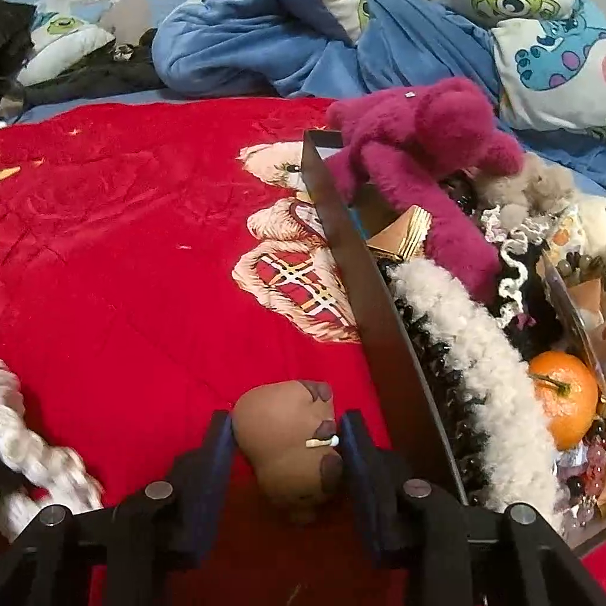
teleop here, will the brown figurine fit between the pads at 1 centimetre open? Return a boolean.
False

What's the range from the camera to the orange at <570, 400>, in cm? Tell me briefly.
Roughly 9.6 centimetres from the viewpoint.

